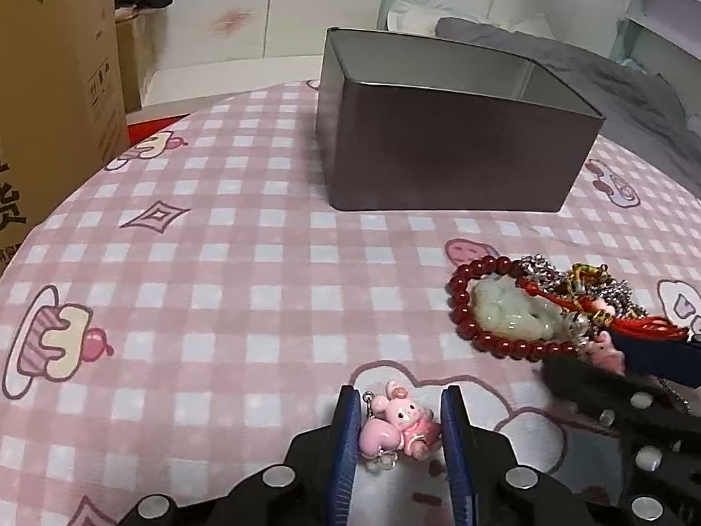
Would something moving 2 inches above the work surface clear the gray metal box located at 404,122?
no

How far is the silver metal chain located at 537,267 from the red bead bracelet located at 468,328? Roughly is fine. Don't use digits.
two inches

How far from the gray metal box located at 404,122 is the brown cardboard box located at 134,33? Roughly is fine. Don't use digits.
thirty-eight inches

